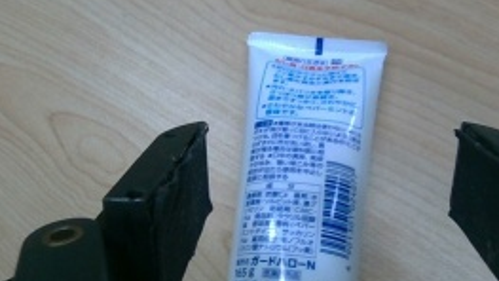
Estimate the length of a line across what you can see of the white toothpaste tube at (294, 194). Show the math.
Actual size ≈ 4.4 cm
Edge pixels: (239, 190), (364, 201)
Size in pixels = √((364 - 239)² + (201 - 190)²) = 125 px
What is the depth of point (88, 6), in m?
0.207
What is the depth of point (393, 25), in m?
0.194
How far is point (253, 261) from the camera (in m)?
0.126
